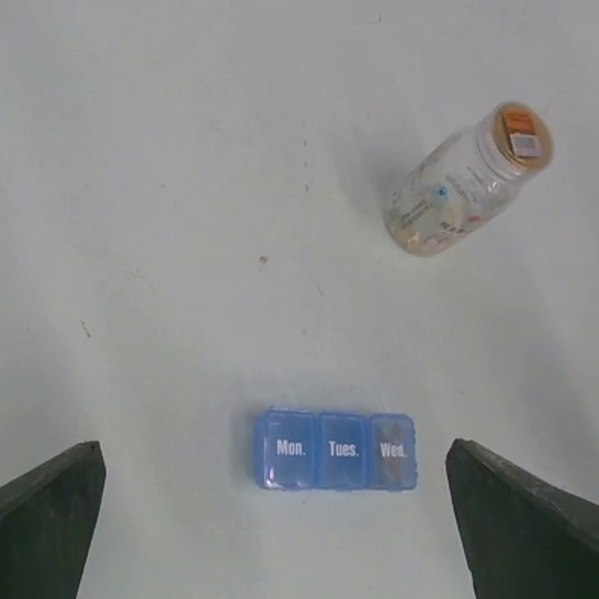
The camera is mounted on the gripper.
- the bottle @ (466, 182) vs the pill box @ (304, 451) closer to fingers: pill box
